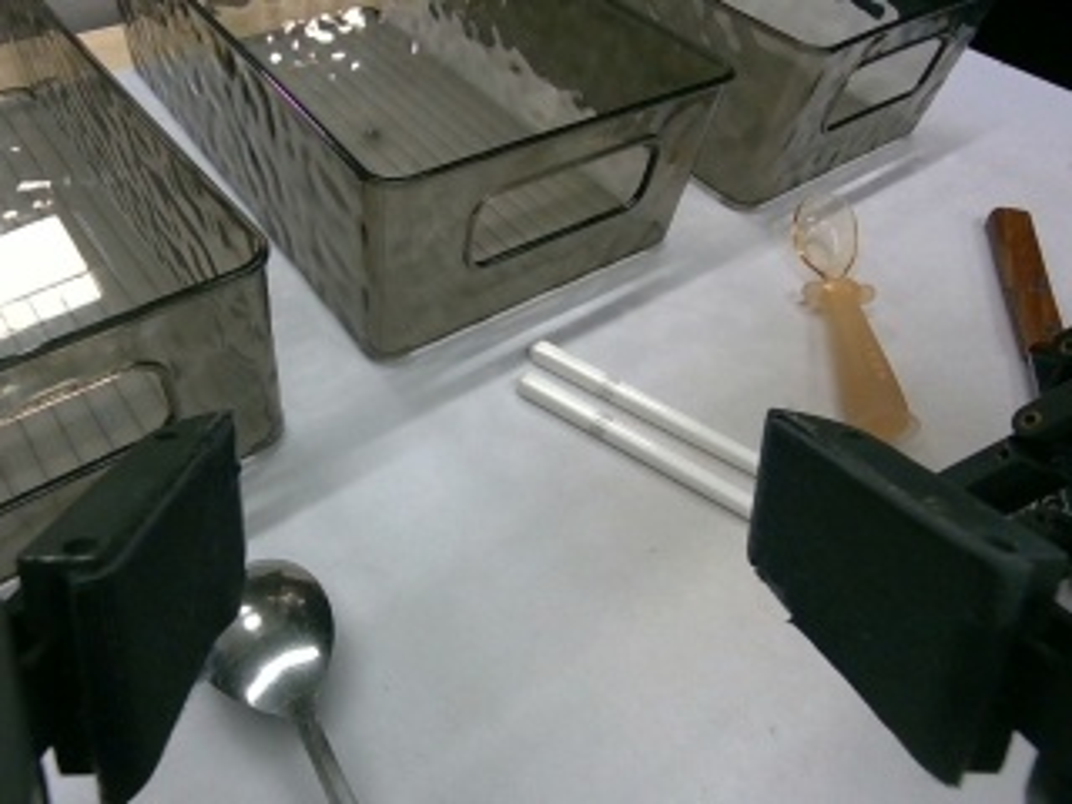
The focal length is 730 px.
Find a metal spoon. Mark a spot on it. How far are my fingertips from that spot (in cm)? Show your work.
Where the fingertips would meet: pixel (503, 450), depth ≈ 11.4 cm
Metal spoon: pixel (266, 661), depth ≈ 17.8 cm
Forward = object depth - fingertip depth = 17.8 - 11.4 = 6.4 cm
Right of the fingertips ≈ -5.3 cm
Down from the fingertips ≈ 5.6 cm
Straight-line distance = sqrt(forward^2 + right^2 + down^2) = sqrt(6.4^2 + (-5.3)^2 + 5.6^2) = 10.0 cm
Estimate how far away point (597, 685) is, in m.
0.194
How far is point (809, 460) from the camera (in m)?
0.083
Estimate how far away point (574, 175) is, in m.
0.340
